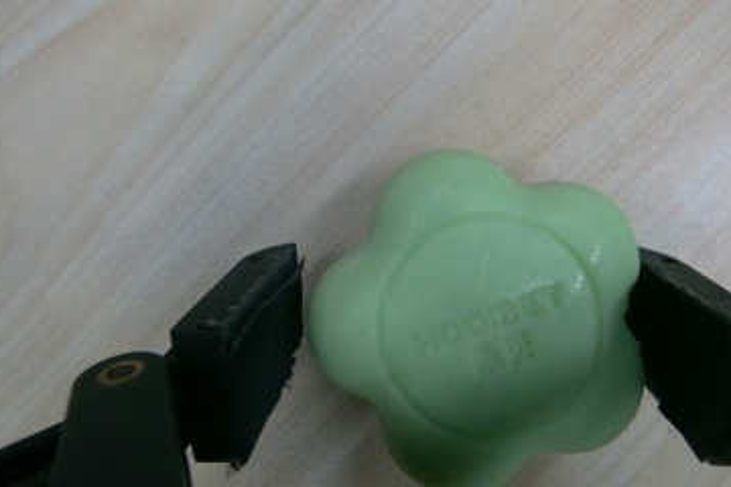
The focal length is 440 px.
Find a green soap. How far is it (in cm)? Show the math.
Pixel: (468, 331)
Opposite edges: (309, 317), (622, 317)
Size in pixels = 622 − 309 = 313 px
Actual size ≈ 5.3 cm
Distance from the camera = focal length × actual size ÷ size in pixels = 440 × 5.3 ÷ 313 = 7.5 cm
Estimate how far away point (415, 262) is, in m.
0.07
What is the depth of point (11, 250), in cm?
11.0
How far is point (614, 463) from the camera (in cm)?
11.2
